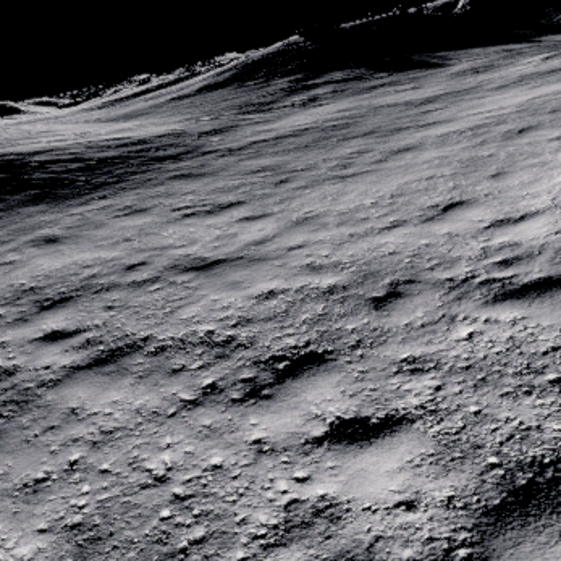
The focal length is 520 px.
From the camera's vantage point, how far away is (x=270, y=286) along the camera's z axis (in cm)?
641

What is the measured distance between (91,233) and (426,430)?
7.92 metres

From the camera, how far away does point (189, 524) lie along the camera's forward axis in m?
3.31

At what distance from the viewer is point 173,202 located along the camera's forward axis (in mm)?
10835

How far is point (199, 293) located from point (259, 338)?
160 centimetres

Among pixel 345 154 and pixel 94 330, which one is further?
pixel 345 154

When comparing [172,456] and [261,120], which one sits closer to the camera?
[172,456]

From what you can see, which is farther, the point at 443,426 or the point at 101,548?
the point at 443,426

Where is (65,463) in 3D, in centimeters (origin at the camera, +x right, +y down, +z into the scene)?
(-176, 148, 403)

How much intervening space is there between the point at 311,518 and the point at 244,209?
23.2 ft

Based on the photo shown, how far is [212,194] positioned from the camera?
10.9m

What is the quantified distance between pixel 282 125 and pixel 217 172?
5.35m

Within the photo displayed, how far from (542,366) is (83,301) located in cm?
556

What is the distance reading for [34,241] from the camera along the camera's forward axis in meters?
9.88

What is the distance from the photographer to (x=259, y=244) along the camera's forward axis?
786 centimetres

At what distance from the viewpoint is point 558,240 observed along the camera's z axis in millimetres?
5911

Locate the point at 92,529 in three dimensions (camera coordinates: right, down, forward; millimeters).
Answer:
(-1277, 1684, 3378)

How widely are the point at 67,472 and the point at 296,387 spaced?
1994mm

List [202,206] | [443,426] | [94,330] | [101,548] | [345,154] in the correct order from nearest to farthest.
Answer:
1. [101,548]
2. [443,426]
3. [94,330]
4. [202,206]
5. [345,154]

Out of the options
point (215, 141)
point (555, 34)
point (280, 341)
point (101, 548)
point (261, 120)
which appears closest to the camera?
point (101, 548)

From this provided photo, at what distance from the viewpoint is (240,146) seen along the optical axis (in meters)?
15.2

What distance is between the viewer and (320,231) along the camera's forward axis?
308 inches

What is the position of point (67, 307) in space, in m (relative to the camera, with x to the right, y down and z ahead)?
(-2.99, 0.38, 6.91)
